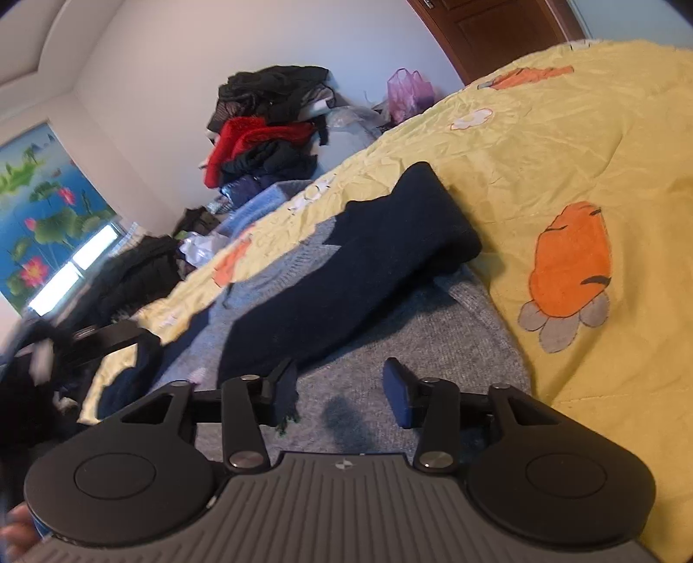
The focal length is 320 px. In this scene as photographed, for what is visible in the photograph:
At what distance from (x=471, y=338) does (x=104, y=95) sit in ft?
10.888

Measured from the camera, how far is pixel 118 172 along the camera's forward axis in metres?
2.226

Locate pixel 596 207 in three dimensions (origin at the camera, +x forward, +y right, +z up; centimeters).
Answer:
(12.7, 13.3, 4.3)

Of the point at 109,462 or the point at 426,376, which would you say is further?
the point at 426,376

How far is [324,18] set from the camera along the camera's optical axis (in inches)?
60.55

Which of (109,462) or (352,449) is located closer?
(109,462)

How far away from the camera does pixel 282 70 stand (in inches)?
66.70

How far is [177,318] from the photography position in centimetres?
51.2

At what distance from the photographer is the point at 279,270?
35.6 cm

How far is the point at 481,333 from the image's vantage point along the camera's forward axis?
0.132m

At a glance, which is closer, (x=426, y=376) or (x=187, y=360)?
(x=426, y=376)

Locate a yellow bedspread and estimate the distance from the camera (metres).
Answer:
(563, 152), 0.183 metres

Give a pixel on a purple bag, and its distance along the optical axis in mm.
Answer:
(409, 93), 1567 mm

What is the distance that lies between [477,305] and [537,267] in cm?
3.7

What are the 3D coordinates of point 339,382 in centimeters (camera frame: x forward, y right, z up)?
(17.2, -0.2, -5.0)

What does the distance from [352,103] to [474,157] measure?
6.562 feet

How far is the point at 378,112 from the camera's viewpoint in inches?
67.53

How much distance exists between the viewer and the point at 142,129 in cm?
211.5

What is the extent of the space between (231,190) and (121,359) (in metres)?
1.203

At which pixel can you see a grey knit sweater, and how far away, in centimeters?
(390, 329), 17.6 centimeters
